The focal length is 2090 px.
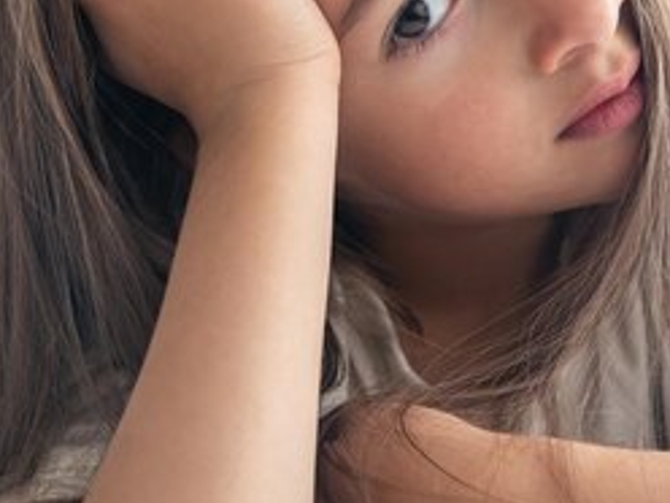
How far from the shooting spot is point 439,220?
3.49 feet

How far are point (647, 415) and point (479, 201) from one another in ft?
0.48

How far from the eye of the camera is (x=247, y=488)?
0.77 meters

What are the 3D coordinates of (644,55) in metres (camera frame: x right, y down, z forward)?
(0.15, -0.09, 0.99)

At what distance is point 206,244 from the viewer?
33.3 inches

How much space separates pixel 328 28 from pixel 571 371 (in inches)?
8.8

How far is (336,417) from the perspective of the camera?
879mm

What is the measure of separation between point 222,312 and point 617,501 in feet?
0.56

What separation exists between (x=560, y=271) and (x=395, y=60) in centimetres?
15

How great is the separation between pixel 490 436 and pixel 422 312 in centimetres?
36

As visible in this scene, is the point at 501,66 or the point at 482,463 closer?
the point at 482,463

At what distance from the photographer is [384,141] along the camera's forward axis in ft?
3.28

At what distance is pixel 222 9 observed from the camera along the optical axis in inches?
36.0

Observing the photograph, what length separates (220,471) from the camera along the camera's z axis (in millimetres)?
772

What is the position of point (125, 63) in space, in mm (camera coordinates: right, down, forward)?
(-99, -89, 997)

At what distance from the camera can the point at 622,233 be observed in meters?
0.99

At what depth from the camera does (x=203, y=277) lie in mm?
833

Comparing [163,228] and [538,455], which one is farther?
[163,228]

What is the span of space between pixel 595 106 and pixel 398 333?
0.66 ft

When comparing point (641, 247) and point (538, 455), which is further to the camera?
point (641, 247)

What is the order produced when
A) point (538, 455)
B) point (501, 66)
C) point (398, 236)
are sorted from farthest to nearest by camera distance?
point (398, 236) → point (501, 66) → point (538, 455)

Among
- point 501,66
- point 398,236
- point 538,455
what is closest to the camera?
point 538,455

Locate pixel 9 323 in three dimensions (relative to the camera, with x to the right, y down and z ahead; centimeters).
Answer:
(-16, 3, 103)
